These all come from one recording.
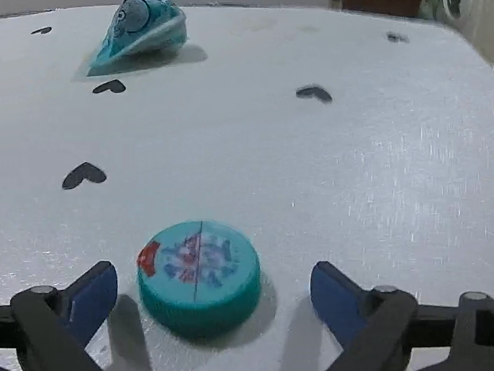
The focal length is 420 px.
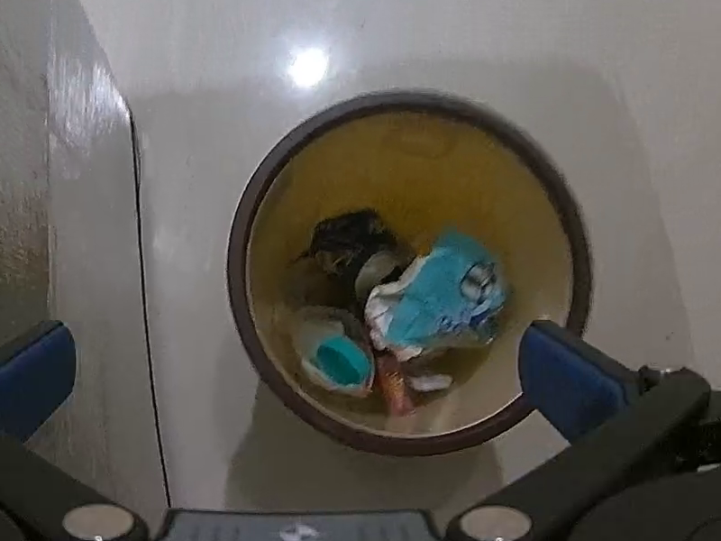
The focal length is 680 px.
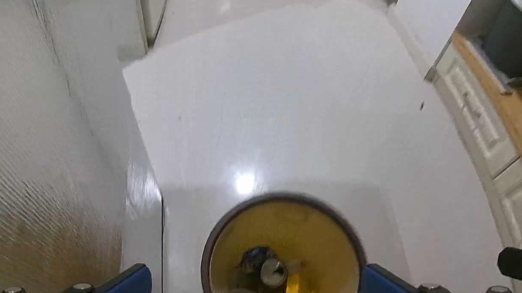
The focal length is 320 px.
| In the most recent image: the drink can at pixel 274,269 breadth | 53mm. |
